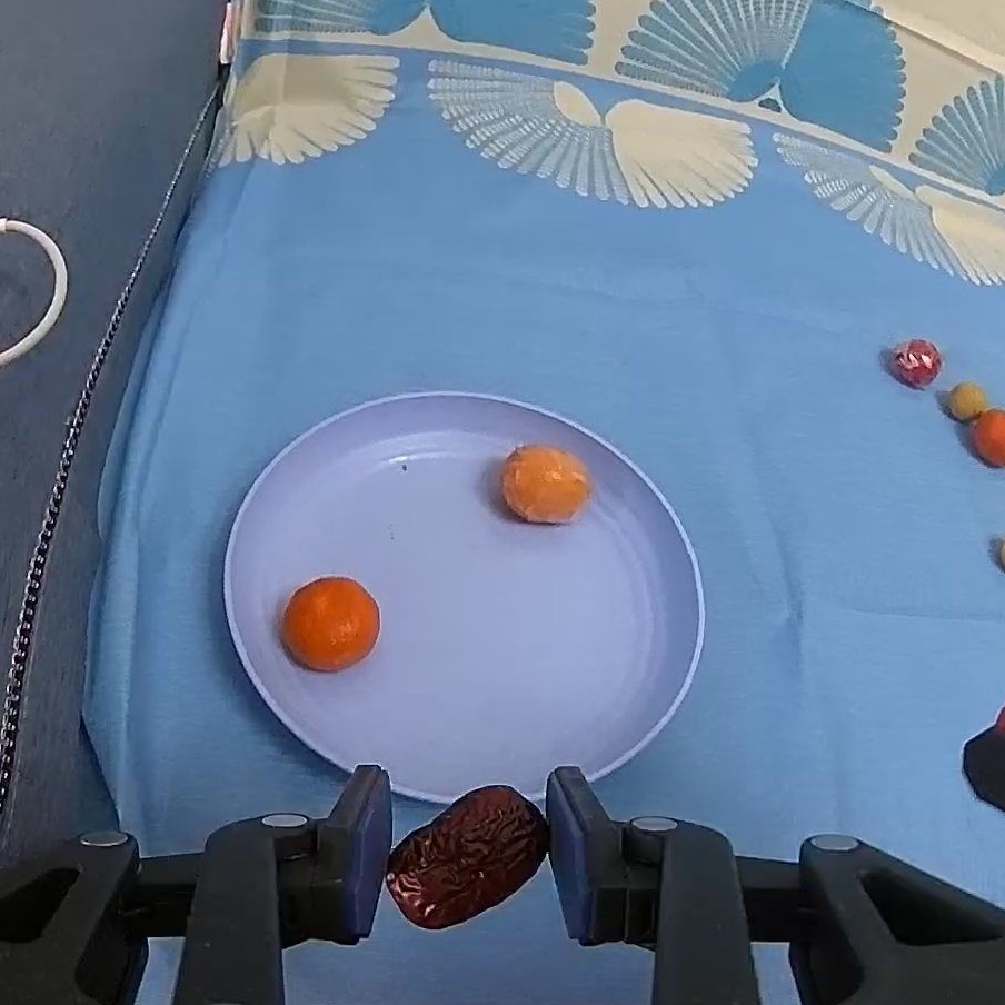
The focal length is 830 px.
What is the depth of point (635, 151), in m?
0.574
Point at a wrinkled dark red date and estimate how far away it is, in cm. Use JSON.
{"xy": [463, 863], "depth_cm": 13.5}
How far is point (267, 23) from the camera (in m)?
0.511
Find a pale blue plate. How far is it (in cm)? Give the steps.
Location: (530, 647)
Edge pixels: (226, 605), (700, 588)
Apparent size = sqrt((700 - 226)^2 + (605 - 588)^2) = 474 px
True size ≈ 19.8 cm
Distance from the camera = focal length * true size / apparent size = 830 * 19.8 / 474 = 34.7 cm
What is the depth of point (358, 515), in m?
0.365
